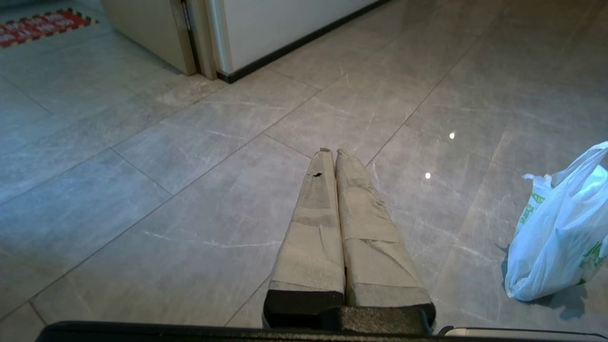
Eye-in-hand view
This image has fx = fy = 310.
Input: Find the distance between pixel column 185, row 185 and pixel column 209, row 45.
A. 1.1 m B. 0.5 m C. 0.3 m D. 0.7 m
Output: D
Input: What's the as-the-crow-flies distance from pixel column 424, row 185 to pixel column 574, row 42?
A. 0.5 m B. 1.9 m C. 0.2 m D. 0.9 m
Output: B
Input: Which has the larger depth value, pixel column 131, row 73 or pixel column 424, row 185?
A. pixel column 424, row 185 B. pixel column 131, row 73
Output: B
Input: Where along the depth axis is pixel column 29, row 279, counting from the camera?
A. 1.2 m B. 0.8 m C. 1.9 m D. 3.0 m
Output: B
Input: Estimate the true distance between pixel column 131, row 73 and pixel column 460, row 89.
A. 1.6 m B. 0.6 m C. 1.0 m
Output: A
